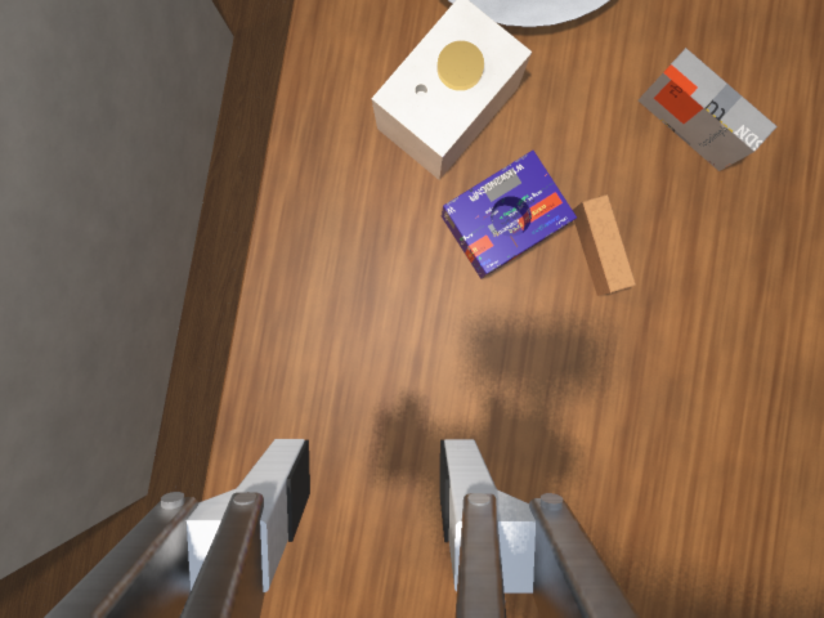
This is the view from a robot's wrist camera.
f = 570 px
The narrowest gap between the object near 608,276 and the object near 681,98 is 84 mm.
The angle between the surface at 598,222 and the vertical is 89 deg.
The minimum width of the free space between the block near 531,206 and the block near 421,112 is 25 mm.
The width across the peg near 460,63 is 32 mm.
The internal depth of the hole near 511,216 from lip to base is 29 mm.
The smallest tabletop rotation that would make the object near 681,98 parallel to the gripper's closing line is 42 deg.
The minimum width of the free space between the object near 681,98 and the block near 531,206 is 102 mm.
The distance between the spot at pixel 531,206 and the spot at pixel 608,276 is 75 mm.
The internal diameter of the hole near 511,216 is 29 mm.
